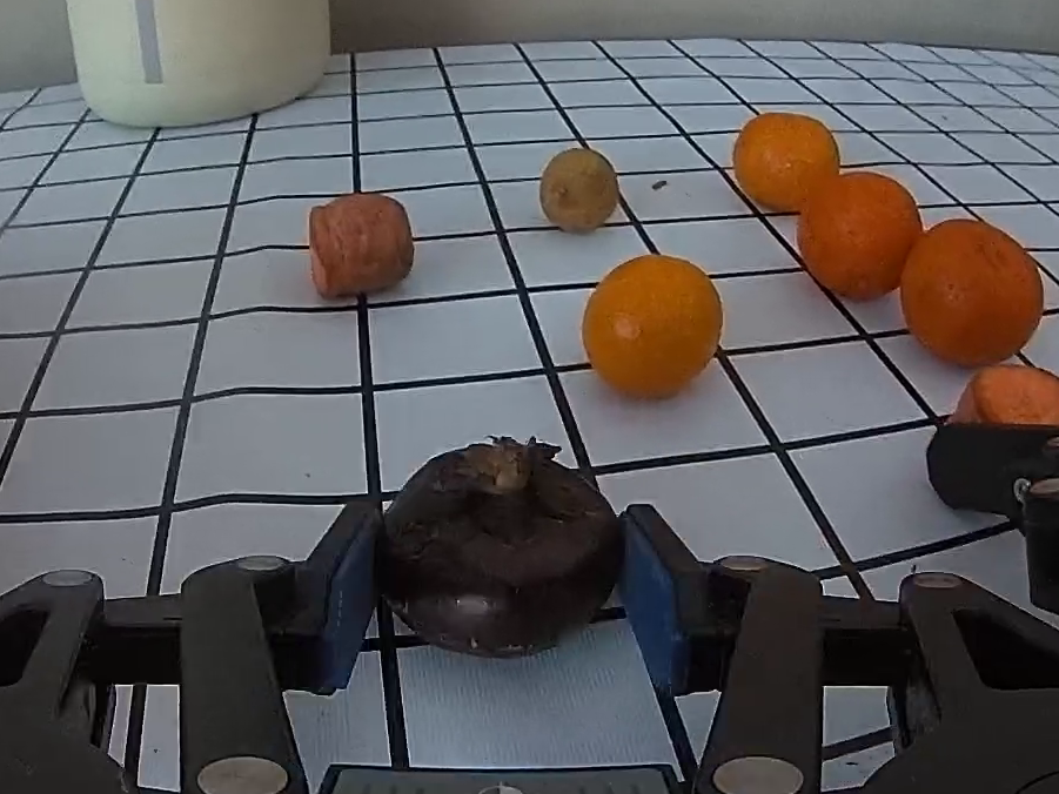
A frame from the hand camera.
Quick check: width of the dark fruit at (498,550)?
My estimate is 3.8 cm.

How far is the dark fruit at (498,550) from where the picture was taken?
It's 13.4 cm away.

